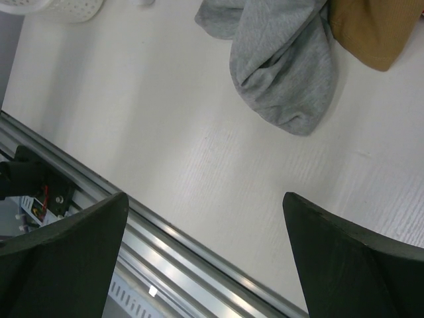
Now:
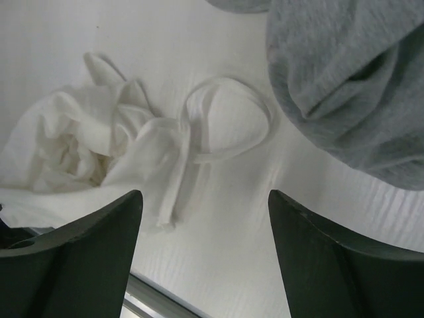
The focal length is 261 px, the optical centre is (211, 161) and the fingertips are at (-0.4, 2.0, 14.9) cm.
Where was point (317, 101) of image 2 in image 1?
[245, 77]
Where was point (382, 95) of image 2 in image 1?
[275, 76]
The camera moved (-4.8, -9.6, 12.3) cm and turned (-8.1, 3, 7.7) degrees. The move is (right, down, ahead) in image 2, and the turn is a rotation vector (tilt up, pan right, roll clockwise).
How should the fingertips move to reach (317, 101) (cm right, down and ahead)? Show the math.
Match in image 1: (245, 77)
Lens distortion: small
Without the rotation = (245, 77) rotated by (8.1, -3, -7.7) degrees = (218, 31)
Parallax in x = 218 - 317 = -99 px
Pixels from centre = 218 - 211 = 7 px
Depth = (focal length * move right - pixels from centre * move ahead) / parallax = (261 * (-4.8) - 7 * 12.3) / (-99) = (-1252.8 - 86.1) / (-99) = -1338.9 / (-99) = 13.5 cm
Right of the camera = (x - centre x) * depth / focal length = (317 - 211) * 13.5 / 261 = 5.5 cm
Down from the camera = (y - centre y) * depth / focal length = (101 - 161) * 13.5 / 261 = -3.1 cm
From the fingertips = (right, down, depth) - fingertips = (5.5, -3.1, 13.5) - (-0.4, 2.0, 14.9) = (5.9, -5.1, -1.4) cm
Between the fingers? no
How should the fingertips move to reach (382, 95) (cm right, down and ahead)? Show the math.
Match in image 1: (275, 76)
Lens distortion: small
Without the rotation = (275, 76) rotated by (8.1, -3, -7.7) degrees = (249, 27)
Parallax in x = 249 - 382 = -133 px
Pixels from centre = 249 - 211 = 38 px
Depth = (focal length * move right - pixels from centre * move ahead) / parallax = (261 * (-4.8) - 38 * 12.3) / (-133) = (-1252.8 - 467.4) / (-133) = -1720.2 / (-133) = 12.9 cm
Right of the camera: about 8.6 cm
Down from the camera: about -3.3 cm
From the fingertips = (right, down, depth) - fingertips = (8.6, -3.3, 12.9) - (-0.4, 2.0, 14.9) = (9.0, -5.3, -2.0) cm
Between the fingers? no
